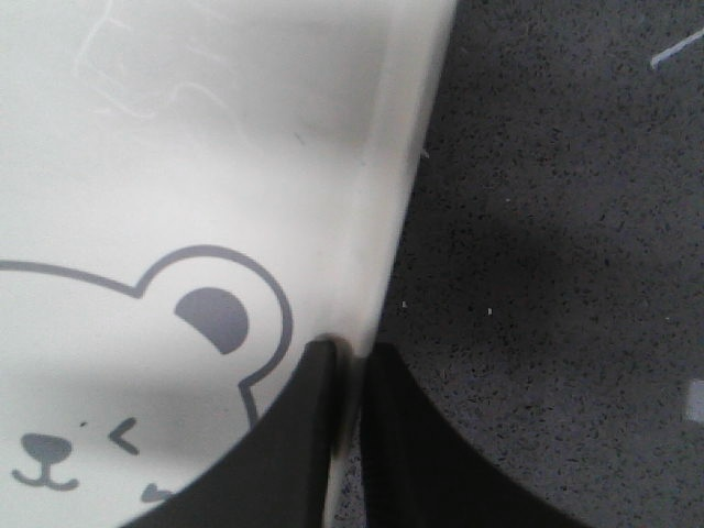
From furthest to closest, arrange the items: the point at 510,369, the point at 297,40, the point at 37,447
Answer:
the point at 510,369 > the point at 37,447 > the point at 297,40

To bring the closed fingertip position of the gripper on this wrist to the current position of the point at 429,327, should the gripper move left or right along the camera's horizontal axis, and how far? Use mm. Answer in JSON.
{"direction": "right", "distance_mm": 34}

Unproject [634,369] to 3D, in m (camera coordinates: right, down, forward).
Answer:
(0.128, 0.056, 0.249)

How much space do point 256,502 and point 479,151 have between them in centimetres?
20.5

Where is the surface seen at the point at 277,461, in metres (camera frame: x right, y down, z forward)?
(-0.010, 0.028, 0.072)

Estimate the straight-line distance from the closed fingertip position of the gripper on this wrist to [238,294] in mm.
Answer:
33

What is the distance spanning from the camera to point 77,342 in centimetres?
12.8

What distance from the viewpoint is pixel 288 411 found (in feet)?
0.28

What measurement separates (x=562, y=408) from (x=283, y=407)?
0.640ft

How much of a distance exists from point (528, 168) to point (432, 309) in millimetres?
76

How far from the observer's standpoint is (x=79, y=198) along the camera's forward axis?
12.1 centimetres

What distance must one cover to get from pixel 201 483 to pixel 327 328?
0.203 feet

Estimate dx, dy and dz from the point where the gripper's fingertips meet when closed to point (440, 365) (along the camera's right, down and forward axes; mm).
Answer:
(39, 23, 120)

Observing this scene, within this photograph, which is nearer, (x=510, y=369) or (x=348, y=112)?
(x=348, y=112)

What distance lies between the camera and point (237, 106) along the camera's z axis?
0.12 metres

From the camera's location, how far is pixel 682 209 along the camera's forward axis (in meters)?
0.25

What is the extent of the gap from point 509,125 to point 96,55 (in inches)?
7.08

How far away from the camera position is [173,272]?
0.12 meters

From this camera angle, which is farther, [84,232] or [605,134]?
[605,134]

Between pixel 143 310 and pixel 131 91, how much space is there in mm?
49

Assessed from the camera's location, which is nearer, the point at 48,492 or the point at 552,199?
the point at 48,492

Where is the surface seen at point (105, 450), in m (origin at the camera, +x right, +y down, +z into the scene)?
(-0.060, 0.050, 0.135)

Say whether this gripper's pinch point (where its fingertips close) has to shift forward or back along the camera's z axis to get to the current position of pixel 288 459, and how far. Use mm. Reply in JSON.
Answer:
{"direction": "back", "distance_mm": 48}

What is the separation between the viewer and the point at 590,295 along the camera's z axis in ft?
0.81

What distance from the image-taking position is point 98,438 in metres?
0.13

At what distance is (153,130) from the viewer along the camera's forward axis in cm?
11.7

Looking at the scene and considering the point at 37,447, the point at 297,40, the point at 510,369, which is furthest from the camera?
the point at 510,369
